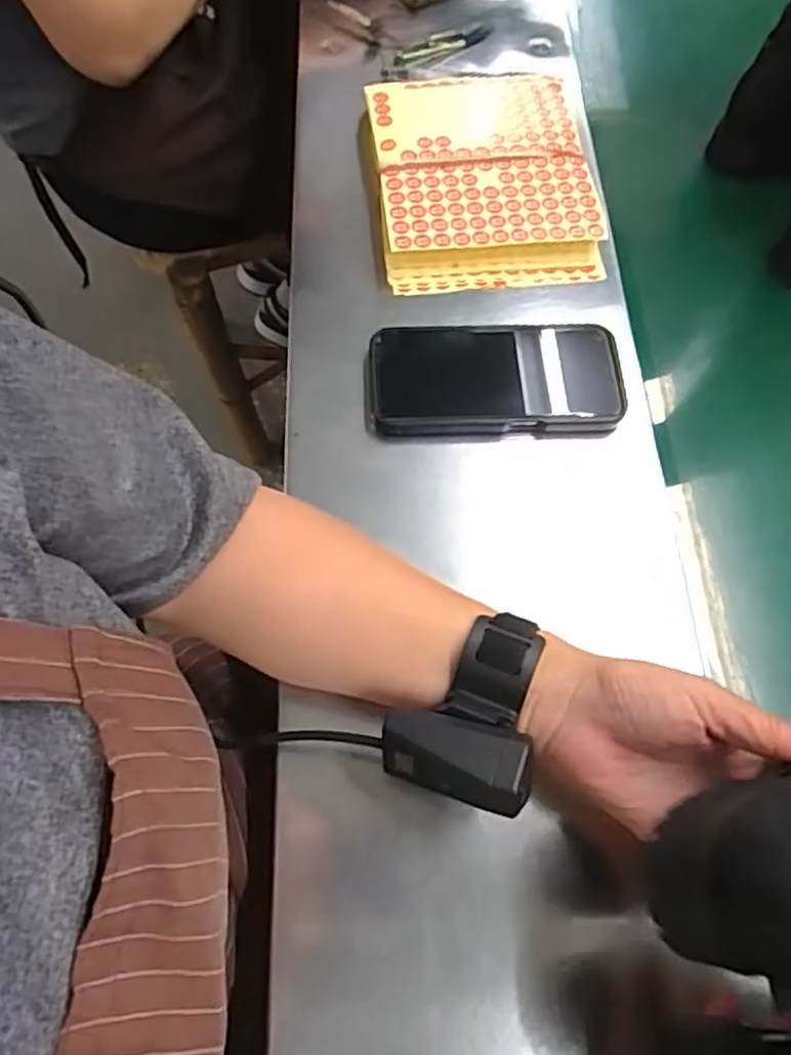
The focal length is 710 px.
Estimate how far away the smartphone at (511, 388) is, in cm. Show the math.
Opposite edges: (365, 383), (622, 378)
Physical size parallel to the image plane ≈ 17.3 cm
Apparent size = √((622 − 365)² + (383 − 378)²) = 257 px
Distance from the camera = focal length × physical size / apparent size = 710 × 17.3 / 257 = 47.8 cm
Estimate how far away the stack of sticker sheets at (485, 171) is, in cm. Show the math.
Opposite edges: (379, 211), (605, 211)
Physical size parallel to the image plane ≈ 17.4 cm
Apparent size = 605 − 379 = 226 px
Distance from the camera = focal length × physical size / apparent size = 710 × 17.4 / 226 = 54.7 cm
